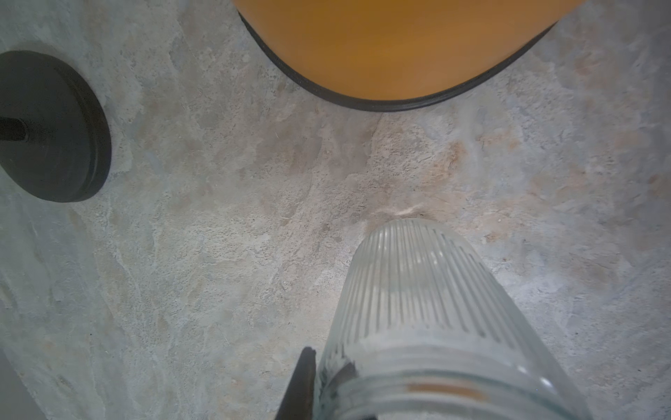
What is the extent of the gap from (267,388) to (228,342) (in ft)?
0.19

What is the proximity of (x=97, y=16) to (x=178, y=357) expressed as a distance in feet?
0.94

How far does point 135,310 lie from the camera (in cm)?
23.9

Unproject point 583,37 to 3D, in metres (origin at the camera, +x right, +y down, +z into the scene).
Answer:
(0.148, -0.098, 0.135)

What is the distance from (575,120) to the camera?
0.14 m

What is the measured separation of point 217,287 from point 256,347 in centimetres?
6.6

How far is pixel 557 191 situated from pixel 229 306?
0.879 feet

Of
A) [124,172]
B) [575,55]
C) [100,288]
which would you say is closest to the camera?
[575,55]

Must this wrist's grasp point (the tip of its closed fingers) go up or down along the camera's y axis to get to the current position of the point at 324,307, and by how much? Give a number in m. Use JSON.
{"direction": "down", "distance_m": 0.021}

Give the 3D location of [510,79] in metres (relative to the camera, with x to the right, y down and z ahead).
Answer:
(0.114, -0.081, 0.145)

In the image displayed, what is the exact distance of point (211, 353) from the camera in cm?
23.7

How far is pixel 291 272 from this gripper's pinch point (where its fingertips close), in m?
0.11

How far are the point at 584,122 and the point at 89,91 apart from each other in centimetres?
35.4

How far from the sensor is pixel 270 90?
0.17m

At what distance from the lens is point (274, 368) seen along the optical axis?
228mm

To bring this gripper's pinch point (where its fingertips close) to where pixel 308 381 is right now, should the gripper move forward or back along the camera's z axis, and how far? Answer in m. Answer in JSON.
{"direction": "back", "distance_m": 0.023}

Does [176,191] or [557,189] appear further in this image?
[176,191]

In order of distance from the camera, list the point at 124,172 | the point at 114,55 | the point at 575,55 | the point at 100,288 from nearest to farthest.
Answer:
the point at 575,55
the point at 114,55
the point at 124,172
the point at 100,288

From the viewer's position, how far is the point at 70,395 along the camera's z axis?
0.29 m

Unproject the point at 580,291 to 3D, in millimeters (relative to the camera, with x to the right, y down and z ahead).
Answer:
(183, 48, 168)

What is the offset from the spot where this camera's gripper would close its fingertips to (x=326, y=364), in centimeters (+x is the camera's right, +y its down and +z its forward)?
(0.0, -0.3, -1.3)

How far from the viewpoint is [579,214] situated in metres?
0.16

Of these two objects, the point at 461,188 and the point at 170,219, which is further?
the point at 170,219

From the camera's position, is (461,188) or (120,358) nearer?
(461,188)

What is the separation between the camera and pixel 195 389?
252 mm

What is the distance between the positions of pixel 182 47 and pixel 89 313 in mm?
270

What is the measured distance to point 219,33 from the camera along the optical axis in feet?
0.54
